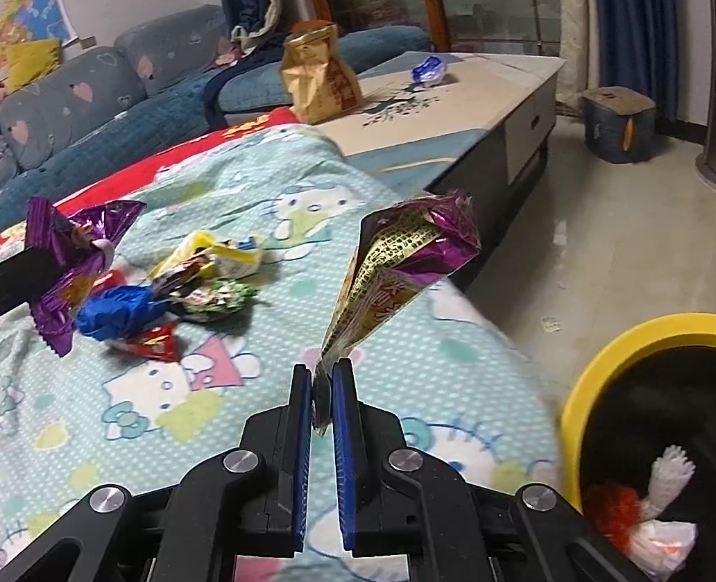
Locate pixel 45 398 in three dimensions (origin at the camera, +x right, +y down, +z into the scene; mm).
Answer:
(-257, 93, 278)

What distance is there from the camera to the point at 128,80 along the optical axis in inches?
88.92

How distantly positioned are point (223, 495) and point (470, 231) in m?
0.09

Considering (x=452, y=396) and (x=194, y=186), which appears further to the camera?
(x=194, y=186)

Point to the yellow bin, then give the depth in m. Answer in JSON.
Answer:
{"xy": [592, 370], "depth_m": 0.275}

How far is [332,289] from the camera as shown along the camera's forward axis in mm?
310

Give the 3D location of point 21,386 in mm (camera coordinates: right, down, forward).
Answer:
(-297, 89, 287)

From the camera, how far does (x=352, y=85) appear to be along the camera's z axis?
3.503 feet

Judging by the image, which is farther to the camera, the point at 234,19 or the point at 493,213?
the point at 234,19

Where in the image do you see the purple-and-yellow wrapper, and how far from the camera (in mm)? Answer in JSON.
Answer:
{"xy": [395, 267], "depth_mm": 113}

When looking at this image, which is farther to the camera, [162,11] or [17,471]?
[162,11]

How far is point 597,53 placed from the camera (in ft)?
4.79

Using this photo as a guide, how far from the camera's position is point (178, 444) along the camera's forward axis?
0.23 metres

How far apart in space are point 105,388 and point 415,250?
271 millimetres

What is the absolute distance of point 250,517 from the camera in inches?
2.71

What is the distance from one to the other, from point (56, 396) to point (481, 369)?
0.32 m

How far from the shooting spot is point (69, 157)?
1709 millimetres

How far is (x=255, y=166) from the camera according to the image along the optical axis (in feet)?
1.58

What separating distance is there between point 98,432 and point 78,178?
1.92 metres
